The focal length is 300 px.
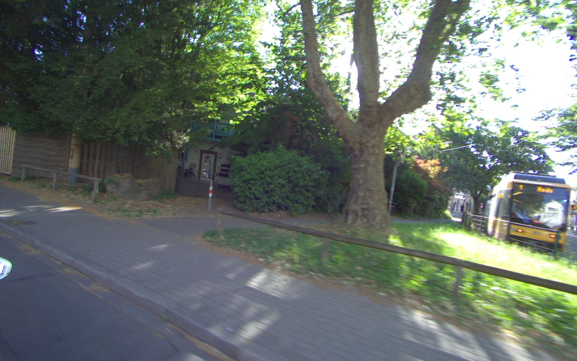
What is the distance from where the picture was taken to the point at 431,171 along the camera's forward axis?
25.5m

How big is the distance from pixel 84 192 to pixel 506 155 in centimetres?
3982

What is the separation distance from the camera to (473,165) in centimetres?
3788

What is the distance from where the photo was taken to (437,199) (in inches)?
1074

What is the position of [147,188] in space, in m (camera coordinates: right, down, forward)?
(-4.67, -0.01, 9.71)

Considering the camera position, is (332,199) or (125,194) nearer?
(125,194)

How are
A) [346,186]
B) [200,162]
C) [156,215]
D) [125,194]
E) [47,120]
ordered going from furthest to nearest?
[200,162] > [346,186] > [47,120] > [125,194] > [156,215]

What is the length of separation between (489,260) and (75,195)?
11.4 metres

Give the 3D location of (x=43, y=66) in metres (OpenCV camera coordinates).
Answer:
(-7.38, -3.51, 8.90)

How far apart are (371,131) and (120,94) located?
7814 millimetres

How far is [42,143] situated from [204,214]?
7.22 m

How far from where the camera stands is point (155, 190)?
1030 centimetres

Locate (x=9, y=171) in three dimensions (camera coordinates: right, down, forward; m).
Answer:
(-10.55, -0.63, 11.15)

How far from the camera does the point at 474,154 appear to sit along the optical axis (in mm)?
33266

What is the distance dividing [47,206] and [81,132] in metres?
2.96

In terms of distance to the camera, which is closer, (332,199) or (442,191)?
(332,199)

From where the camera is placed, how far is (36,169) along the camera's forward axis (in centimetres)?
1080

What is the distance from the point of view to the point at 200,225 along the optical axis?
7090 millimetres

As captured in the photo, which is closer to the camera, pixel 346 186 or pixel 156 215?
pixel 156 215

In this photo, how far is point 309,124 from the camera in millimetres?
15743

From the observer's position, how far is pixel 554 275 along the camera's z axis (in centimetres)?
606

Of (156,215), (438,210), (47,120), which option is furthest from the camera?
(438,210)

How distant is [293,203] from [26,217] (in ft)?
26.6
